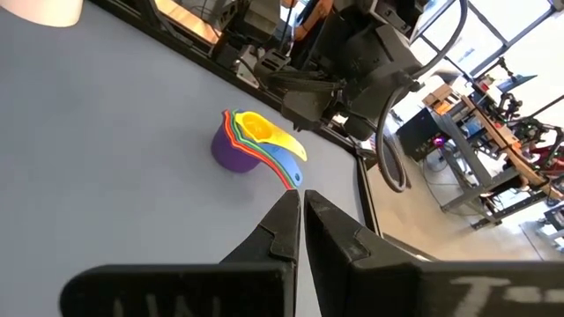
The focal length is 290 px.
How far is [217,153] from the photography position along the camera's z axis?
42.0cm

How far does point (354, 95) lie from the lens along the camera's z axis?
11.33 inches

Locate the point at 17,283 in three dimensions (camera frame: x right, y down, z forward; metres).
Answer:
(-0.205, 0.098, 0.223)

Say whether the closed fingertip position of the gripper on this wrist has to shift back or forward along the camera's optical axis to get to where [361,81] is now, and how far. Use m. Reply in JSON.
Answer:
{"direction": "forward", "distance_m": 0.169}

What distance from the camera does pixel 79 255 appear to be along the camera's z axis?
0.256 m

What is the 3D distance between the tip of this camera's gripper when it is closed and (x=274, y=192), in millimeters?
350

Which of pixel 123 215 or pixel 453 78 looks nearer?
pixel 123 215

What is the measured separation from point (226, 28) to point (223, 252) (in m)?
0.379

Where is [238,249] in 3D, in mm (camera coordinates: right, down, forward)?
(-9, 21, 64)

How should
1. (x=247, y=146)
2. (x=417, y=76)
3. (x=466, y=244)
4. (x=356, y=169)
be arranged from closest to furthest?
(x=417, y=76)
(x=247, y=146)
(x=356, y=169)
(x=466, y=244)

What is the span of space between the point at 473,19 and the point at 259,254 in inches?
222.18

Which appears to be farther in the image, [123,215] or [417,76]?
[123,215]

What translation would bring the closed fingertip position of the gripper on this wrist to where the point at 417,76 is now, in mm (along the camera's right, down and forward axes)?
(119, -96, 163)

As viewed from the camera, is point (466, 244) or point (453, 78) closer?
point (466, 244)

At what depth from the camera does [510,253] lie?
132.94 inches

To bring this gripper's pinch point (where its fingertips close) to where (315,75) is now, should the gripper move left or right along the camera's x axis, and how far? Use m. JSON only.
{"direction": "right", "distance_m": 0.031}

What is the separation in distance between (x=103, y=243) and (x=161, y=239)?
0.179 ft

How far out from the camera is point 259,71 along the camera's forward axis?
383mm

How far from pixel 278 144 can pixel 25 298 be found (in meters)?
0.300

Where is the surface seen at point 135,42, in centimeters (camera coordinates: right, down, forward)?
(-24.6, -19.4, 48.5)

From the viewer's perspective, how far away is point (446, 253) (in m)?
2.472

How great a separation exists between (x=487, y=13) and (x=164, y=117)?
5.491 metres

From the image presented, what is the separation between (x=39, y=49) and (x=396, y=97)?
0.439m

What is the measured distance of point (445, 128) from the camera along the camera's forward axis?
331.9cm

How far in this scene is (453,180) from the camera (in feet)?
10.745

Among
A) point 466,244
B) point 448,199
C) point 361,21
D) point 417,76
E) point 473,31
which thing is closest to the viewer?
point 417,76

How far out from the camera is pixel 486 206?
3261mm
